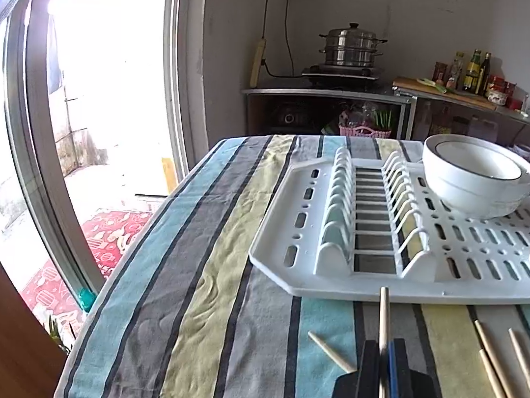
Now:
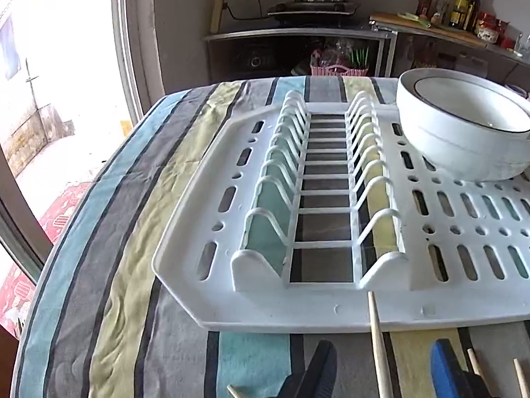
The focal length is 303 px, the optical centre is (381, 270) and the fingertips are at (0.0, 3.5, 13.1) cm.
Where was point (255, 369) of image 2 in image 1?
[328, 325]
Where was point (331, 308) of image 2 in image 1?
[382, 288]
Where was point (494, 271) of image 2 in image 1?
[493, 275]
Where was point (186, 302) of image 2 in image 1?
[280, 277]
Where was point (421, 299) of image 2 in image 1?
[442, 286]
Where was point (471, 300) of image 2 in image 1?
[477, 289]
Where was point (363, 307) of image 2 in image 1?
[403, 288]
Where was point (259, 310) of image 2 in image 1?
[333, 286]
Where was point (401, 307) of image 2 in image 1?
[429, 290]
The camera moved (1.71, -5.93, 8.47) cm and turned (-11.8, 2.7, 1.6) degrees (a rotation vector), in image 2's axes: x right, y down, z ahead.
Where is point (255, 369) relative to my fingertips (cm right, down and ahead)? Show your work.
In image 1: (328, 325)
Lens distortion: too large to triangulate
Depth by eye ≈ 15.1 cm
Right of the camera ≈ -7.0 cm
Down from the camera ≈ 5.5 cm
From the fingertips = (right, down, depth) - fingertips = (-7.0, 5.5, 15.1) - (0.0, 3.5, 13.1) = (-7.0, 2.0, 2.0) cm
Is that point where the fingertips would close? no
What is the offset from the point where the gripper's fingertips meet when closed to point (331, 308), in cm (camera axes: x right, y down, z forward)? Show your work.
In image 1: (382, 288)
Lens distortion: small
Corrected for the turn = (382, 288) rotated by (11.8, -2.7, -1.6) degrees = (367, 225)
Parallax in y = 225 - 308 = -83 px
Pixels from centre = 225 - 270 = -45 px
Depth = (focal length * move down - pixels from centre * move ahead) / parallax = (303 * (-5.93) - (-45) * 8.47) / (-83) = (-1796.79 - (-381.15)) / (-83) = -1415.64 / (-83) = 17.1 cm
Right of the camera = (x - centre x) * depth / focal length = (331 - 381) * 17.1 / 303 = -2.8 cm
Down from the camera = (y - centre y) * depth / focal length = (308 - 270) * 17.1 / 303 = 2.1 cm
From the fingertips = (right, down, depth) - fingertips = (-2.8, 2.1, 17.1) - (0.0, 3.5, 13.1) = (-2.8, -1.4, 4.0) cm
Is that point where the fingertips would close? no
